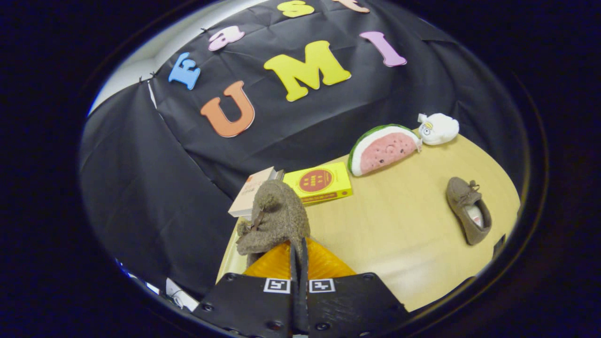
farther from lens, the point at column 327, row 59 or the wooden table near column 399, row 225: The point at column 327, row 59.
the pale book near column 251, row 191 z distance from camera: 62 centimetres.
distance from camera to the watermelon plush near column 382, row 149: 48 centimetres.
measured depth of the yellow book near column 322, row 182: 55 centimetres.
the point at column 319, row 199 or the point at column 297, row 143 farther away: The point at column 297, row 143.
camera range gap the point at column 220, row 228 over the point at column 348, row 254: 56 centimetres.
